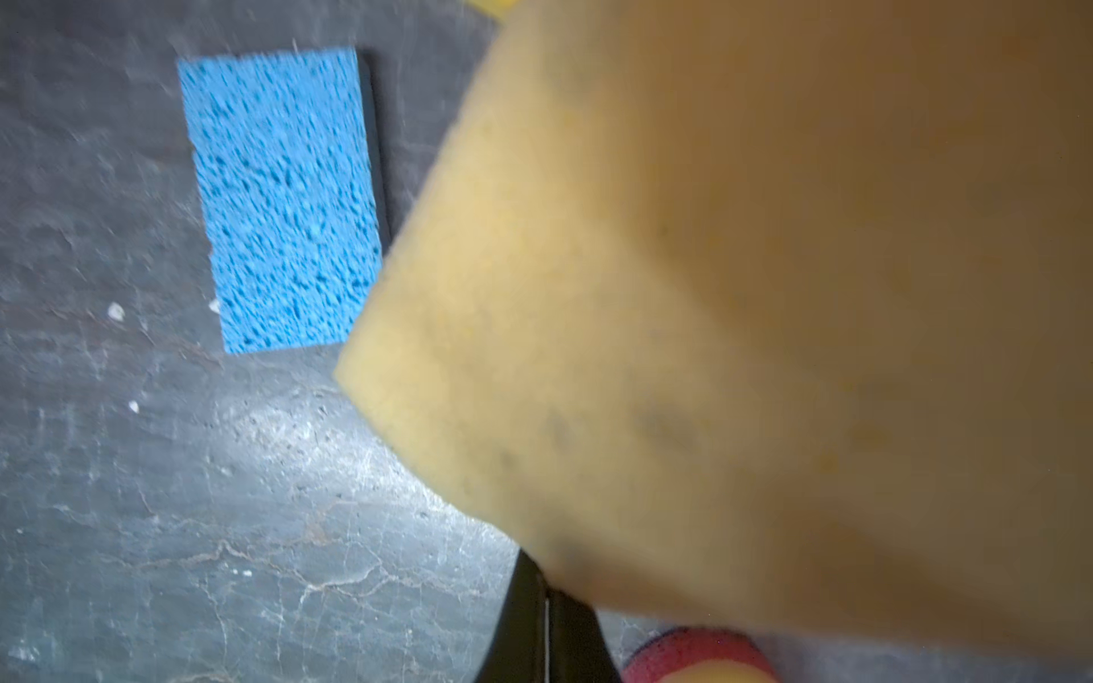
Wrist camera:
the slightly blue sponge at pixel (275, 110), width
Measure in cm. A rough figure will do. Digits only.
8
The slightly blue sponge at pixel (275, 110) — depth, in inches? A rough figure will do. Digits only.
7
